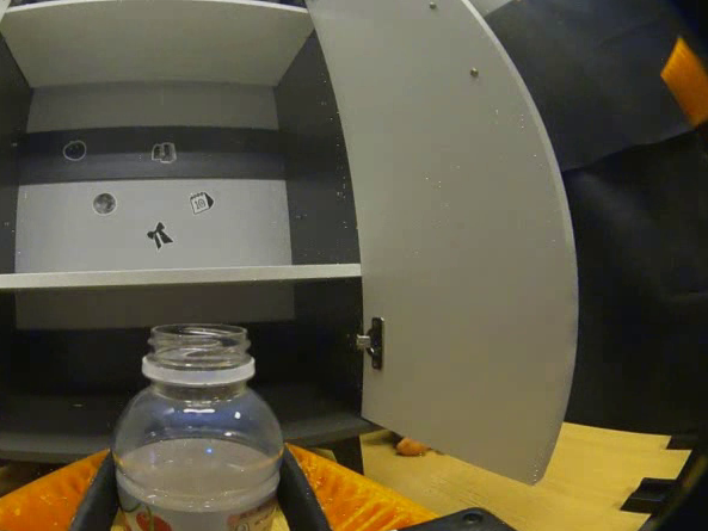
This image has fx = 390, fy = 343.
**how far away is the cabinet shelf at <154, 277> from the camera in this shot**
30.9 centimeters

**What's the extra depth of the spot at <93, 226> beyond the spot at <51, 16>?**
20.7 centimeters

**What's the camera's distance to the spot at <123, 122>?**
54.1 centimeters

